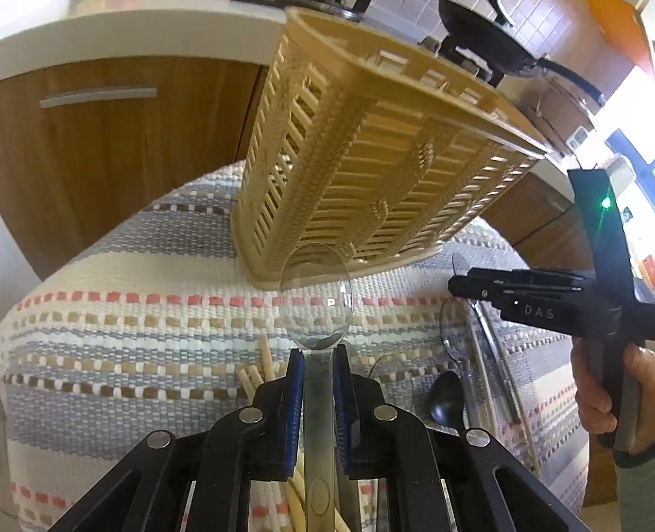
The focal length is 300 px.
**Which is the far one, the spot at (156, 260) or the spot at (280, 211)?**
the spot at (156, 260)

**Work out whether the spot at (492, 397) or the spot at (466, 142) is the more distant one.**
the spot at (492, 397)

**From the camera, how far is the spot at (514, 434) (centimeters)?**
19.7 cm

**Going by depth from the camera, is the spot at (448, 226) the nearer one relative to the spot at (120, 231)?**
no

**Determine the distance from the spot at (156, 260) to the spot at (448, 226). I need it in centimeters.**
20.4 cm

